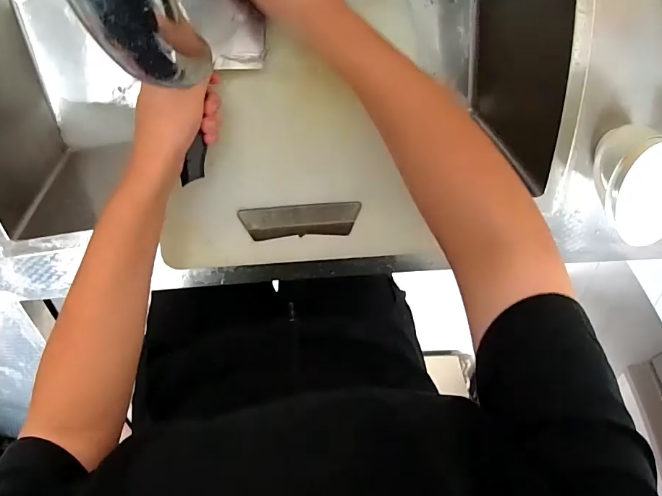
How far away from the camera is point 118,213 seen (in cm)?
33.2

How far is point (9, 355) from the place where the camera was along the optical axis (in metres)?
0.572

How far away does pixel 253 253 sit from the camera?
456 millimetres

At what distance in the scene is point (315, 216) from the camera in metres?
0.458

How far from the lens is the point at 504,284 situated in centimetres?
30.7

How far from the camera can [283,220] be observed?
456 mm

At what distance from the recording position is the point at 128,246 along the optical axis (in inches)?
13.21
